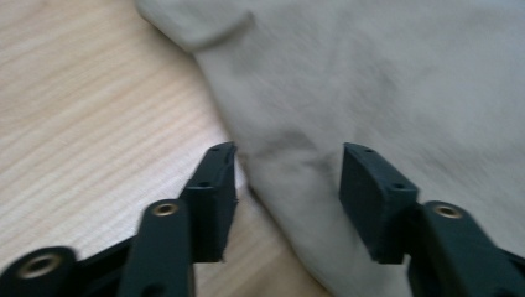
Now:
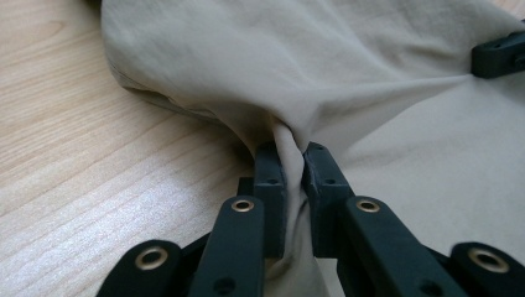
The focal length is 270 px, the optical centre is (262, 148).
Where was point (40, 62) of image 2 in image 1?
[96, 11]
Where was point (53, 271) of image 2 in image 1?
[127, 153]
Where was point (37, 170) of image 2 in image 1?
[105, 86]
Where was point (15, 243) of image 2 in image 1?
[97, 135]
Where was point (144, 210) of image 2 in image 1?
[191, 111]
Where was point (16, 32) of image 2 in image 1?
out of view
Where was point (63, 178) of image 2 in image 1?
[125, 91]
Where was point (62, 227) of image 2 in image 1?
[129, 124]
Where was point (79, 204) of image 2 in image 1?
[140, 109]
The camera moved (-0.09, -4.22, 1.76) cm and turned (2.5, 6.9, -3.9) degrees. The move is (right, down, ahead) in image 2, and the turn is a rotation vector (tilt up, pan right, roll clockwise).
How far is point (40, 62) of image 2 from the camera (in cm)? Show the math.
In image 1: (96, 11)
Lens distortion: small
With the camera's turn undone = (96, 11) rotated by (-2.5, -6.9, 3.9) degrees = (62, 2)
Disparity in y = 2 - 62 = -60 px
Pixels from centre = 2 - 148 = -146 px
Depth = (focal length * move down - pixels from centre * move ahead) / disparity = (270 * (-4.22) - (-146) * 1.76) / (-60) = (-1139.4 - (-256.96)) / (-60) = -882.44 / (-60) = 14.7 cm
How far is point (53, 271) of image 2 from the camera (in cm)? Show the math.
In image 1: (127, 153)
Lens distortion: small
With the camera's turn undone = (127, 153) rotated by (-2.5, -6.9, 3.9) degrees = (83, 155)
Disparity in y = 155 - 271 = -116 px
Pixels from centre = 155 - 148 = 7 px
Depth = (focal length * move down - pixels from centre * move ahead) / disparity = (270 * (-4.22) - 7 * 1.76) / (-116) = (-1139.4 - 12.32) / (-116) = -1151.72 / (-116) = 9.9 cm
